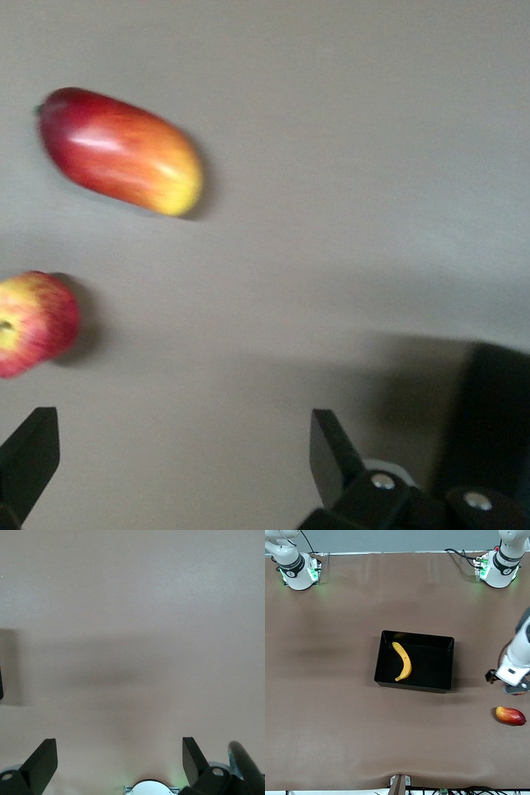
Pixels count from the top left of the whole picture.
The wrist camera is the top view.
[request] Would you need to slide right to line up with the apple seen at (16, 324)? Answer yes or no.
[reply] No.
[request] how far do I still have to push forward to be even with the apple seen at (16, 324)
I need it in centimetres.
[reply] Roughly 11.5 centimetres.
